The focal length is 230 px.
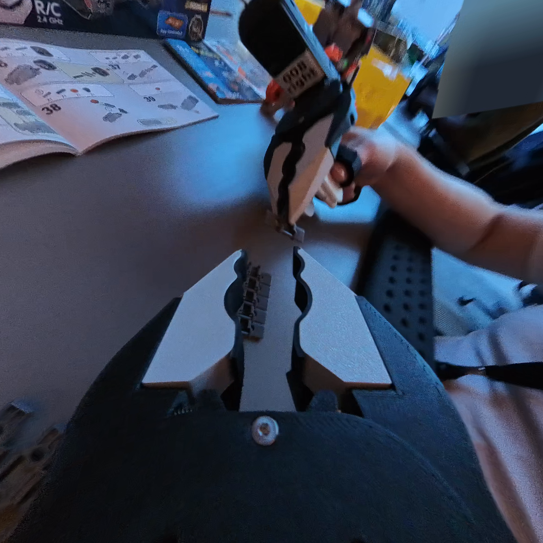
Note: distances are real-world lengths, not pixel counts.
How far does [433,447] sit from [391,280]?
0.236 meters

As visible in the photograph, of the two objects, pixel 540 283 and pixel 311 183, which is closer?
pixel 311 183

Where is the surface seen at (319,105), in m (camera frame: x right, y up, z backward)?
(0.043, 0.147, -0.202)

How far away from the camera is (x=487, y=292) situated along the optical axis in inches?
80.69

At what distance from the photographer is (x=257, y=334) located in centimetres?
17.7

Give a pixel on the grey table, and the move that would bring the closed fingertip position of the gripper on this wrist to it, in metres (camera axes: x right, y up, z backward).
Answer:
(88,220), offset (-0.130, 0.022, -0.011)

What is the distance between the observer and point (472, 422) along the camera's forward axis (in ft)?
0.731

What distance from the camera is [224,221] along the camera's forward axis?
0.220 metres

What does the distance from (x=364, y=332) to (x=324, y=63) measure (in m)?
0.253

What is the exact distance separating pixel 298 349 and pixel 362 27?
383mm

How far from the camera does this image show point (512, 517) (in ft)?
0.583

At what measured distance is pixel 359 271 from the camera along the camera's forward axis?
275 mm

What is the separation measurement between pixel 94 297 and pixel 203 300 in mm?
97

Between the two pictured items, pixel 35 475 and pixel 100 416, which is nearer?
pixel 100 416

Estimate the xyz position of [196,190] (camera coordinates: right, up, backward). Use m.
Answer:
(-0.073, 0.080, -0.223)

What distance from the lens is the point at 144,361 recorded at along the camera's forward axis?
69 mm

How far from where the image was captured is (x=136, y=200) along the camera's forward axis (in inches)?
7.40

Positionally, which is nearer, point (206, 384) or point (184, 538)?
point (184, 538)
